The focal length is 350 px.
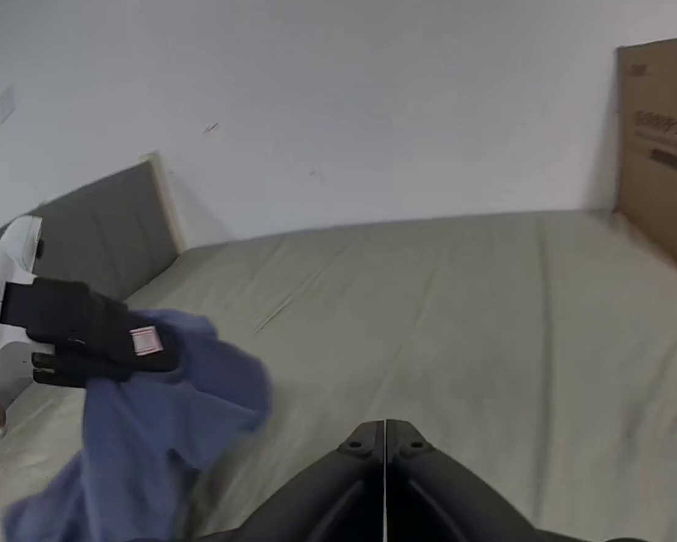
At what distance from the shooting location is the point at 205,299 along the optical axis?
794 millimetres

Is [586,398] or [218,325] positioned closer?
[586,398]

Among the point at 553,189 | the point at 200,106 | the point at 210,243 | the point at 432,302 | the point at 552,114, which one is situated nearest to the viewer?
the point at 432,302

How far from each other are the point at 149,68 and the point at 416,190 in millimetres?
1012

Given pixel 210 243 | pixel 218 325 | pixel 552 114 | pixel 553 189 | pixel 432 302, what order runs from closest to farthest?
1. pixel 432 302
2. pixel 218 325
3. pixel 552 114
4. pixel 553 189
5. pixel 210 243

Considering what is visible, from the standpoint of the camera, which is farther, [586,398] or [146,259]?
[146,259]

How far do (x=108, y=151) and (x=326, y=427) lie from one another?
134.8cm

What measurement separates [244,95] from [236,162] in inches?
8.51

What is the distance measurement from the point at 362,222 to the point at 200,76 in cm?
71.5

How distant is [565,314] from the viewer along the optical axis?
0.47 meters

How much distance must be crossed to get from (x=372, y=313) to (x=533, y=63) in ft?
2.59

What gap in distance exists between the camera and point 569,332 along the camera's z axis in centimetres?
43.0

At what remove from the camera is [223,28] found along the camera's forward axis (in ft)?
2.91

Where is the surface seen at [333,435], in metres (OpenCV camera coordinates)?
(-0.009, 0.191, 0.382)

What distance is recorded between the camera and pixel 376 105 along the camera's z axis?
2.954ft

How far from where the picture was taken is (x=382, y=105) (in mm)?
897

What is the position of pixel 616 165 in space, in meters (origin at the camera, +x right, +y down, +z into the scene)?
(0.802, -0.322, 0.775)

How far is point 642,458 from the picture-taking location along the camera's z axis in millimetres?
229

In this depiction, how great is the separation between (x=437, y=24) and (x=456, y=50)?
89 millimetres

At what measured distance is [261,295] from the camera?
2.451ft

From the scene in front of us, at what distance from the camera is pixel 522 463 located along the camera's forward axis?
0.28 metres

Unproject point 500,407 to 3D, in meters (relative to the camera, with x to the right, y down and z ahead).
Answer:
(0.186, 0.159, 0.356)

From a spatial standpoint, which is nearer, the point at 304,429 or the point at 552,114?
the point at 304,429
